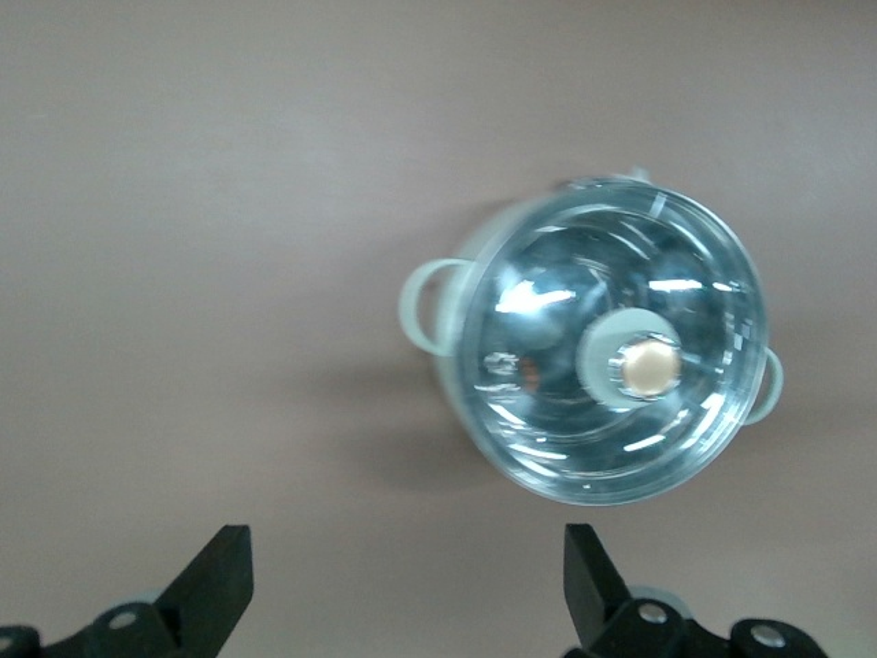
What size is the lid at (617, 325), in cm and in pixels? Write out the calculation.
Actual span ≈ 24.0 cm
Edges: (570, 501), (655, 187)
Apparent span = √((655 − 570)² + (501 − 187)²) = 325 px
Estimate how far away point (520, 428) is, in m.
0.402
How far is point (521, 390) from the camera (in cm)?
40.2
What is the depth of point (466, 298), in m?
0.372
